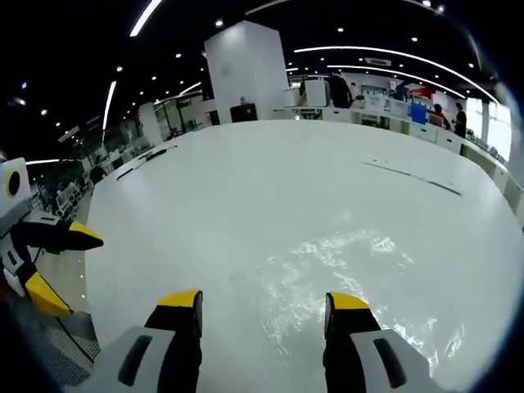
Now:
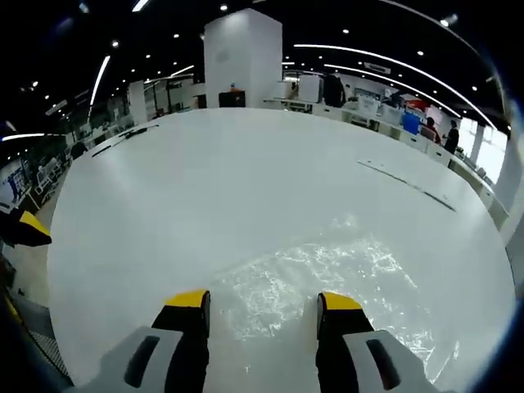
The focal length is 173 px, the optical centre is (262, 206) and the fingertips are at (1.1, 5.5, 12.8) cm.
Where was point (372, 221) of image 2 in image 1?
[377, 218]
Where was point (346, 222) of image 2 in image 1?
[352, 222]
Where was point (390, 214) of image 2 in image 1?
[395, 210]
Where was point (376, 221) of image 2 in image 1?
[381, 217]
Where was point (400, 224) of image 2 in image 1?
[405, 219]
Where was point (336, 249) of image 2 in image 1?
[343, 247]
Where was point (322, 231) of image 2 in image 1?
[330, 232]
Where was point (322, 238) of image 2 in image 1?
[328, 238]
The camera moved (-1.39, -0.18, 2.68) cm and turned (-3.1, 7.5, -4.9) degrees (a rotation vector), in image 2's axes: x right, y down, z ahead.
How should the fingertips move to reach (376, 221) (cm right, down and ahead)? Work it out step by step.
In image 1: (381, 217)
Lens distortion: too large to triangulate
Depth by eye ≈ 19.1 cm
Right of the camera ≈ 14.8 cm
Down from the camera ≈ 1.9 cm
From the fingertips = (right, down, depth) − fingertips = (14.8, 1.9, 19.1) − (1.1, 5.5, 12.8) = (13.7, -3.6, 6.3) cm
Between the fingers? no
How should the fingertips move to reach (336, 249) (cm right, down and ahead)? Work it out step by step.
In image 1: (343, 247)
Lens distortion: small
With the camera's turn undone = (343, 247) rotated by (3.1, -7.5, 4.9) degrees = (313, 241)
Shift in x = 313 − 336 = -23 px
Pixels from centre = 313 − 262 = 51 px
Depth = (focal length × move right − pixels from centre × move ahead) / shift = (173 × (-1.39) − 51 × 2.68) / (-23) = (-240.47 − 136.68) / (-23) = -377.15 / (-23) = 16.4 cm
Right of the camera ≈ 7.7 cm
Down from the camera ≈ 4.4 cm
From the fingertips = (right, down, depth) − fingertips = (7.7, 4.4, 16.4) − (1.1, 5.5, 12.8) = (6.6, -1.1, 3.6) cm
Between the fingers? no
